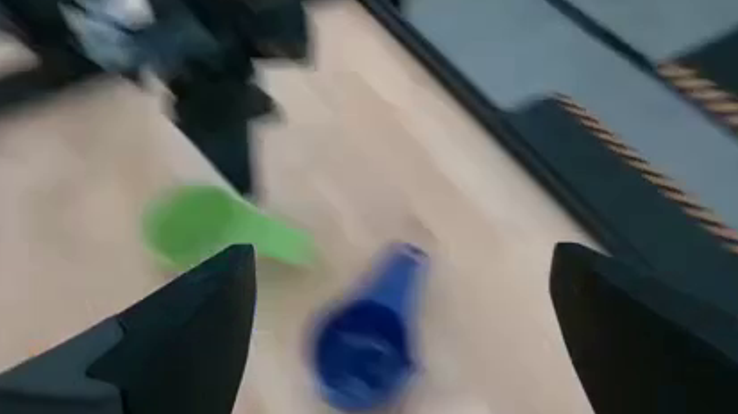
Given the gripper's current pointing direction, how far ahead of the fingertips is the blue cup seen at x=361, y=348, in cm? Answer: Estimated 25.5 centimetres.
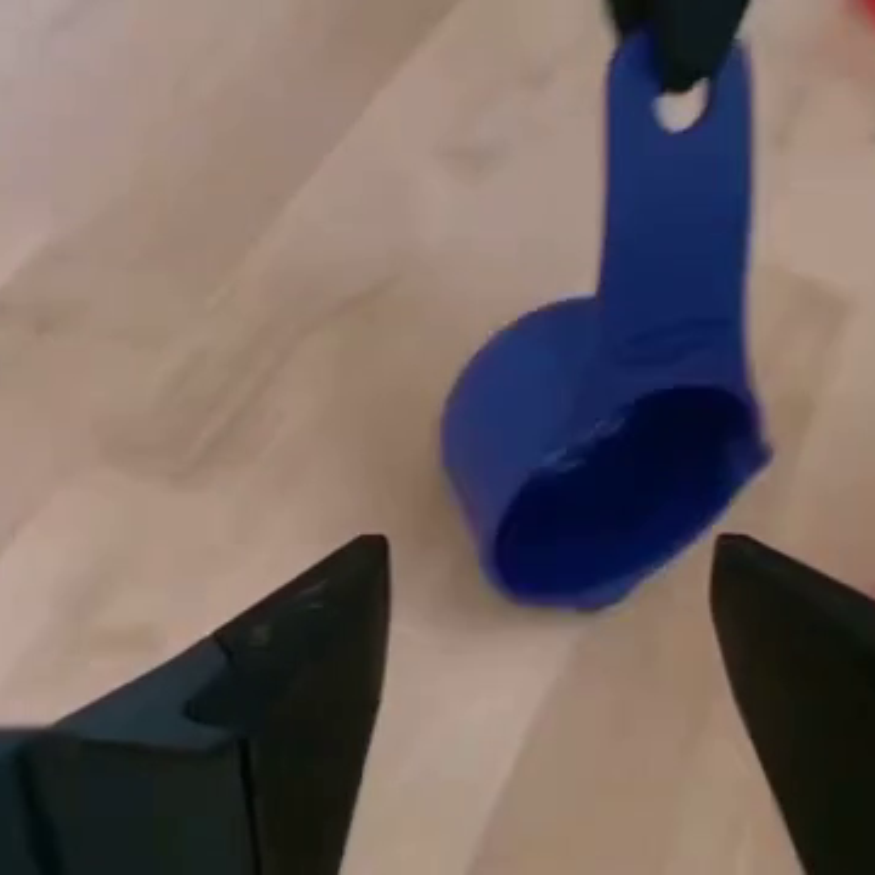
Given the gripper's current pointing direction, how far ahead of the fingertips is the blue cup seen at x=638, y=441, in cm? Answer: Estimated 9.9 centimetres.
